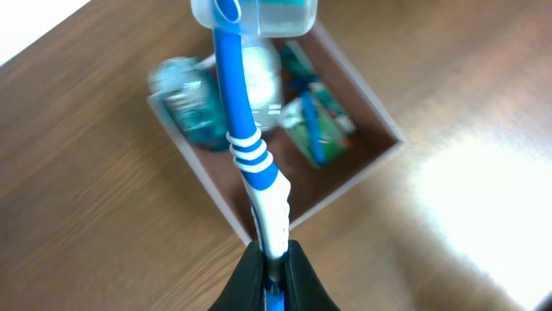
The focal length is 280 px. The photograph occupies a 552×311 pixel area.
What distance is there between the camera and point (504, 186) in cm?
38.3

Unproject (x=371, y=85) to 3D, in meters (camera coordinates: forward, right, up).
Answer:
(0.393, 0.133, 0.100)

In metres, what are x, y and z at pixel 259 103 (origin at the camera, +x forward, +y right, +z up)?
(0.263, -0.017, 0.050)

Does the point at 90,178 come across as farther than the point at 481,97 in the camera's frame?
No

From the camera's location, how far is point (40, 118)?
0.373 m

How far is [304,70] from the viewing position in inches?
14.78

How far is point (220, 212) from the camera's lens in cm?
36.6

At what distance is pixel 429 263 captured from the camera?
1.206 feet

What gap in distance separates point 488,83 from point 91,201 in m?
0.571

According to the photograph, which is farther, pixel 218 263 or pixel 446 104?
pixel 446 104

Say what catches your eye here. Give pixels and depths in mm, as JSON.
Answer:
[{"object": "teal bottle", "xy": [189, 108], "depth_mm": 235}]

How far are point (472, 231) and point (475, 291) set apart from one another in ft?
0.256

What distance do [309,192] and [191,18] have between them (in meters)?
0.296

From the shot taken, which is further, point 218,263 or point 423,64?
point 423,64

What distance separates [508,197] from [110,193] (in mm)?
537

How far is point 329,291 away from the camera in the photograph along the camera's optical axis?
359 millimetres

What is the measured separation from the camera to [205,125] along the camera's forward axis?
24.8 centimetres

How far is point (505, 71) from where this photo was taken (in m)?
0.402
